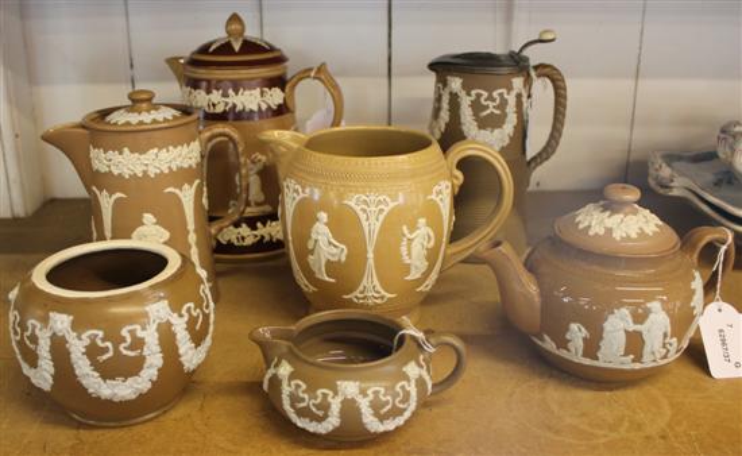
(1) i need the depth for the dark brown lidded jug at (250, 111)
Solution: 994 mm
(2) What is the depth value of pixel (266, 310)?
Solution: 966 mm
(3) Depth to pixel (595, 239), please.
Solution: 837 mm
